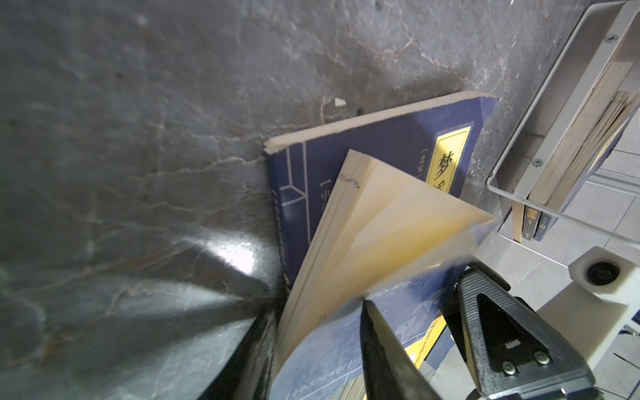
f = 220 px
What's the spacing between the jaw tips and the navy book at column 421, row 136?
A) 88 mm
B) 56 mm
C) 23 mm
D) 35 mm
A)
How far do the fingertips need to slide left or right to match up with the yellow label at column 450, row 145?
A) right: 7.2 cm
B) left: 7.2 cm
A)
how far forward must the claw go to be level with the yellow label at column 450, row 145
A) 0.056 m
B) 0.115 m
A)
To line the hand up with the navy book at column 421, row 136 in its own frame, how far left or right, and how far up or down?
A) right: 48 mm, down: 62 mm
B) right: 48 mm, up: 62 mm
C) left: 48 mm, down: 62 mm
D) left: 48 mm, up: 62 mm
B)
